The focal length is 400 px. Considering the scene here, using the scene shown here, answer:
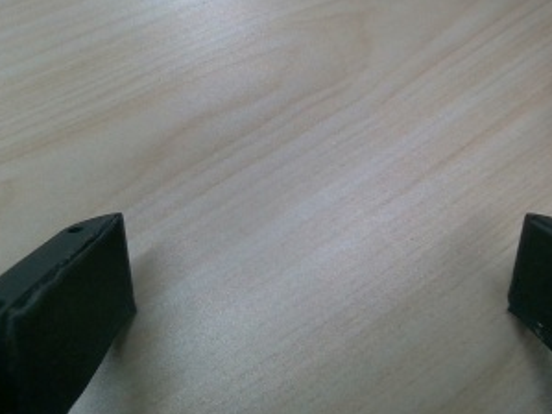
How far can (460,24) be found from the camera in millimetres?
146

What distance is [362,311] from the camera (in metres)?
0.10

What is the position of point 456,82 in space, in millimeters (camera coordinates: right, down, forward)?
(61, -42, 134)

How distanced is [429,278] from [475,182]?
34mm

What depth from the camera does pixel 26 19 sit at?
0.15 m

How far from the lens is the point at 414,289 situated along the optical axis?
104mm

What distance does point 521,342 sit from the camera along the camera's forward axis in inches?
3.84

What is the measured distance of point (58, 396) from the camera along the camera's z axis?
0.07 m

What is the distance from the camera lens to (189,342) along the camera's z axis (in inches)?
3.89

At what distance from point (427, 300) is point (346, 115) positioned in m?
0.06

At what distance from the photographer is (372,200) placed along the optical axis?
115mm

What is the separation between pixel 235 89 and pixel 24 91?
0.233 ft

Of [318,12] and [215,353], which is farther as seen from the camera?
[318,12]

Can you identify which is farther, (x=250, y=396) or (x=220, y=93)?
(x=220, y=93)

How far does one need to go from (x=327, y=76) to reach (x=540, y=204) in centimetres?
7.6

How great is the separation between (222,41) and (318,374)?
0.374 ft

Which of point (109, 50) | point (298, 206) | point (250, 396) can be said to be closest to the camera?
point (250, 396)

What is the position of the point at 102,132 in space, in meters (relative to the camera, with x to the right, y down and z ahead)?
(-0.055, -0.024, 0.127)

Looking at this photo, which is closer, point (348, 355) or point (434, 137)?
point (348, 355)

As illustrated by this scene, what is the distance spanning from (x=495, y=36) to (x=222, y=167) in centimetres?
11.0

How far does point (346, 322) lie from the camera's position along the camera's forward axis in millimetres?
100

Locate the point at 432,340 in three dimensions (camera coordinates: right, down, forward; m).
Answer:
(0.039, 0.033, 0.098)

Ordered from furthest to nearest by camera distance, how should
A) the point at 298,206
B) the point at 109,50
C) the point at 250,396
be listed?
the point at 109,50 > the point at 298,206 > the point at 250,396
